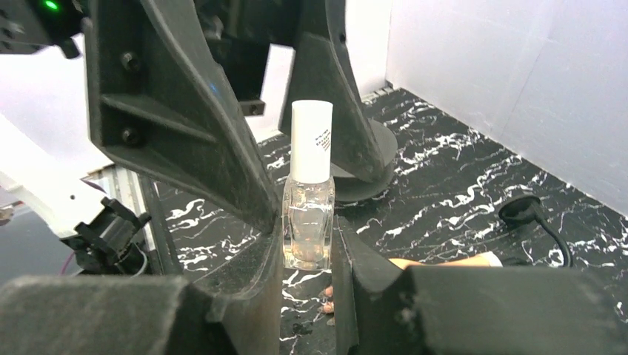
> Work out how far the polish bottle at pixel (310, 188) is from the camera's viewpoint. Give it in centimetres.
12 centimetres
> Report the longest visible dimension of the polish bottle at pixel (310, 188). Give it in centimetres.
7 centimetres
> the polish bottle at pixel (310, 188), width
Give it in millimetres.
19 millimetres
